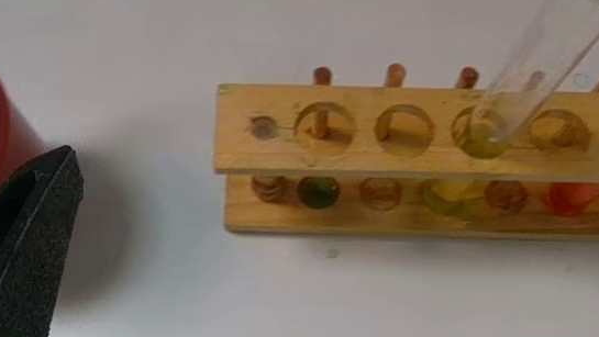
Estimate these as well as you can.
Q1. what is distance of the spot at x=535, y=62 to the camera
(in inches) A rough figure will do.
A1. 8

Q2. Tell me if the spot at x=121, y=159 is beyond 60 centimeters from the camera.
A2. No.

